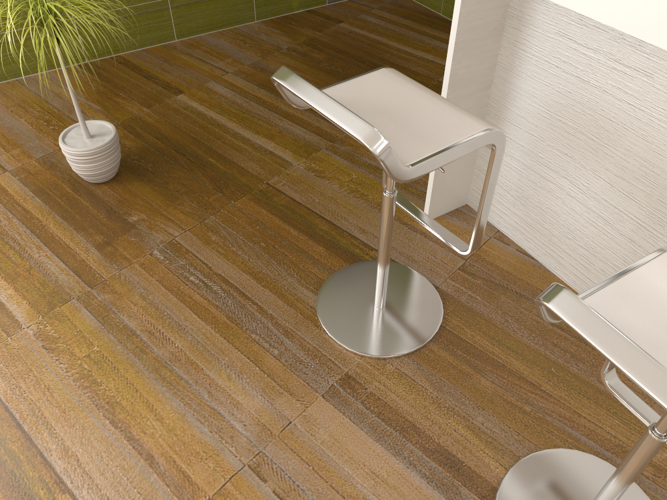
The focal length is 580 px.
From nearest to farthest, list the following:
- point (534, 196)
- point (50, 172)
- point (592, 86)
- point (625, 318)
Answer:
point (625, 318) < point (592, 86) < point (534, 196) < point (50, 172)

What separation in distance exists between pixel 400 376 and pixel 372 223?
0.70 m

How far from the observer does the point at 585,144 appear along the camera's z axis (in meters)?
1.73

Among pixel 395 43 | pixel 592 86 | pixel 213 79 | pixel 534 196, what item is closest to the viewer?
pixel 592 86

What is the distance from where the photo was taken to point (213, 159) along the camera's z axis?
2.54 m

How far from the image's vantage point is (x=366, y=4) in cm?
381

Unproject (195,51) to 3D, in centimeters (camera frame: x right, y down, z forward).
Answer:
(-79, -114, 331)

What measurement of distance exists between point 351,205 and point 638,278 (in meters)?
1.40

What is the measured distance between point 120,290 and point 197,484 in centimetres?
77

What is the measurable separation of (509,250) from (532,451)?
31.2 inches

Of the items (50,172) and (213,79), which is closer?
(50,172)

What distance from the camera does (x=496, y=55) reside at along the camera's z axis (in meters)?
1.88

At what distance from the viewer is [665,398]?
0.72 meters

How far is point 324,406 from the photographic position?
5.45 feet

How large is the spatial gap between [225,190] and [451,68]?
1048 millimetres

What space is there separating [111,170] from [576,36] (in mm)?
1784

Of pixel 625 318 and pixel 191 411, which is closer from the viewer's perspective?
pixel 625 318

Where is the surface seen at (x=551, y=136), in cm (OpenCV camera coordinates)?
(69, -36, 183)

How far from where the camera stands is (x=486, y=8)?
1733 millimetres

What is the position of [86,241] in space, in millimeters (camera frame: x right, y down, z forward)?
(-920, -33, 2156)

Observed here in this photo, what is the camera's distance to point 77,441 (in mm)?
1580

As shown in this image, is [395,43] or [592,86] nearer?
[592,86]

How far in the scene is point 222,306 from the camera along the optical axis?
1.93 meters
